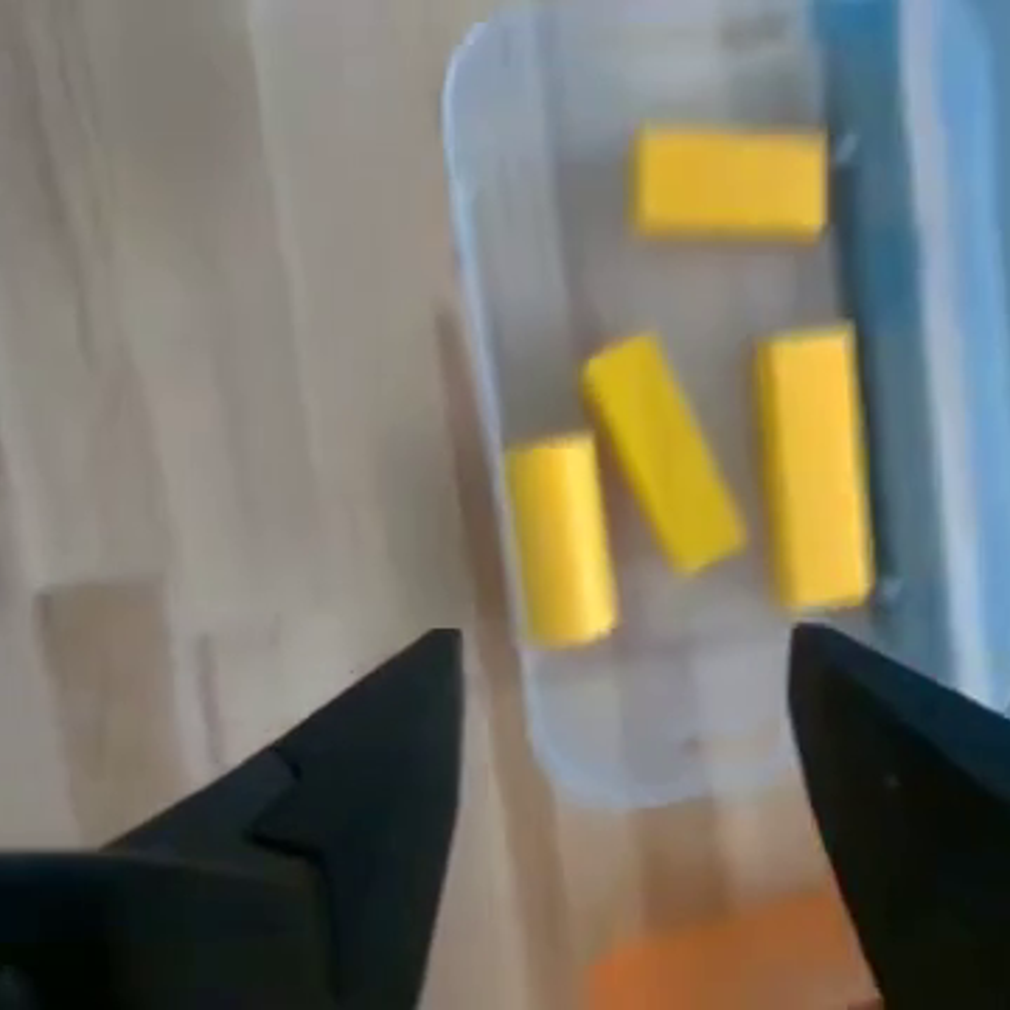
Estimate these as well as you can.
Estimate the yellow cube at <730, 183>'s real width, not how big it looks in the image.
3.3 centimetres
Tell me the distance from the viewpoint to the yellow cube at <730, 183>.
28.5 centimetres
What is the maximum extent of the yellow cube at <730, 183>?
6.4 centimetres
